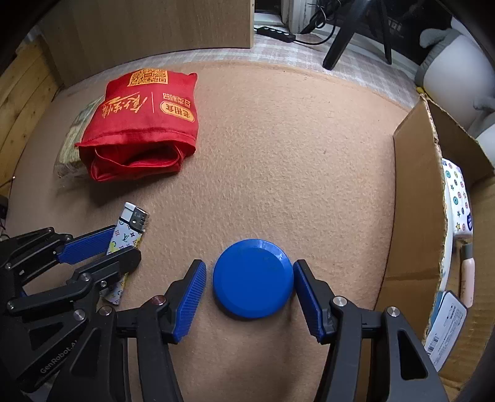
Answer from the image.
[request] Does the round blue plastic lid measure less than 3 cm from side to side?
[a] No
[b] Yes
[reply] [a] No
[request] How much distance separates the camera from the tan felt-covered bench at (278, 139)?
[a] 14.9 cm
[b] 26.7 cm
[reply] [a] 14.9 cm
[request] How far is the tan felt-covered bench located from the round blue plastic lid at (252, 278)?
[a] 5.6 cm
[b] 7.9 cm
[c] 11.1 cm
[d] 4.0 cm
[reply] [c] 11.1 cm
